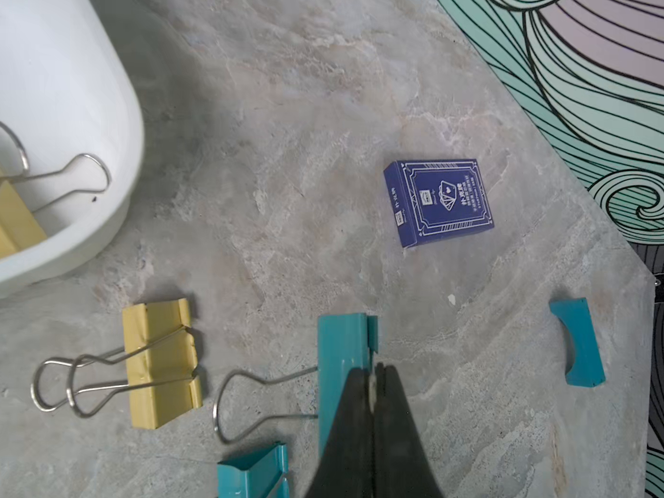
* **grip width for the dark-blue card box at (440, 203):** 0.062 m
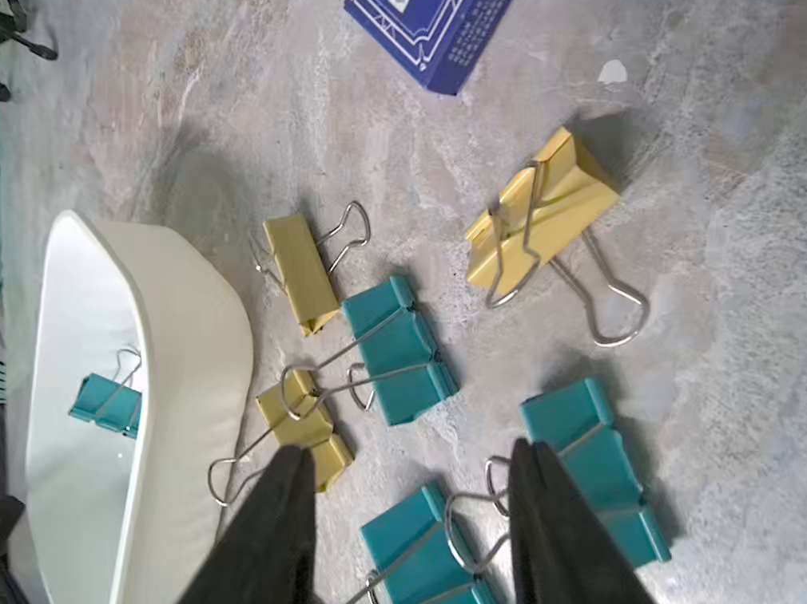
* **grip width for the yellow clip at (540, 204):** 0.028 m
